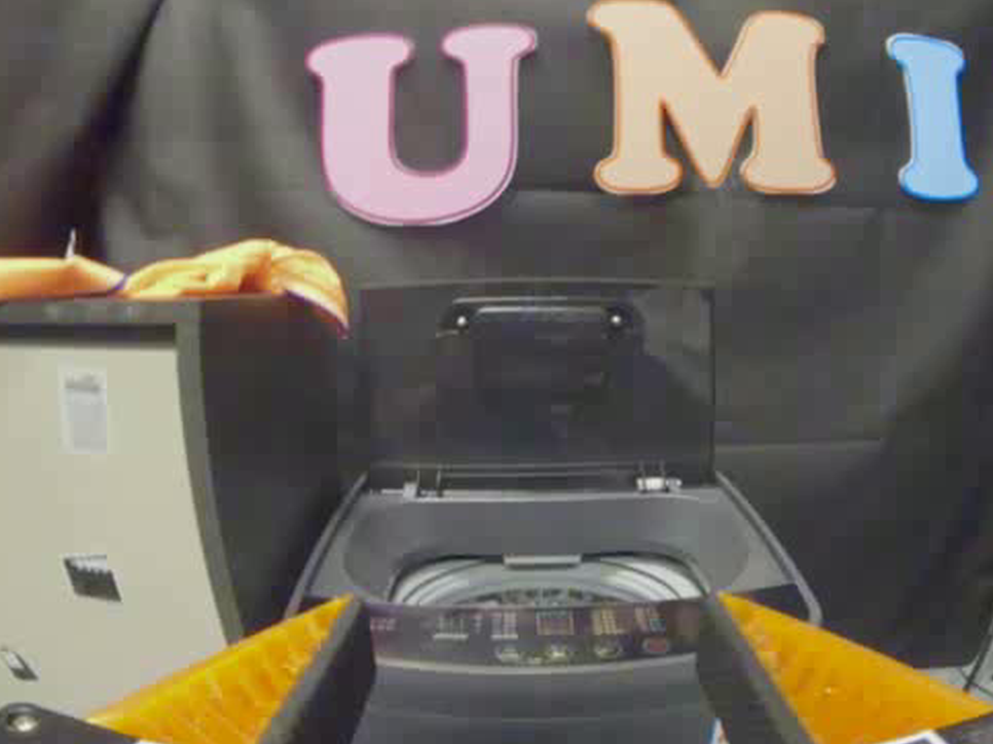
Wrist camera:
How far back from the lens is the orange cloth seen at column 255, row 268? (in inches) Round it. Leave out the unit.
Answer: 18
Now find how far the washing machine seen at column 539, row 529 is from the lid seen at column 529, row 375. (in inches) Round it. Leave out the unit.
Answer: 7
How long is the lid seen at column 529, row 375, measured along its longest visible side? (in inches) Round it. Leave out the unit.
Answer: 13
